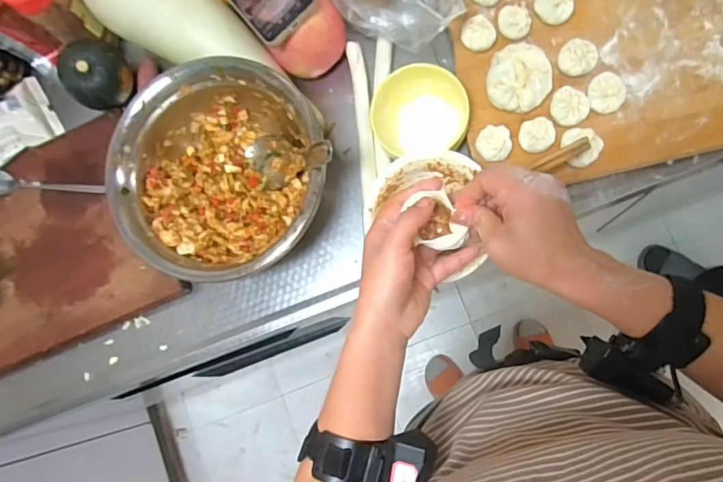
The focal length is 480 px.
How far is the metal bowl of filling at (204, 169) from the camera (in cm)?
57.6
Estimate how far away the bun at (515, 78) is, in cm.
54.7
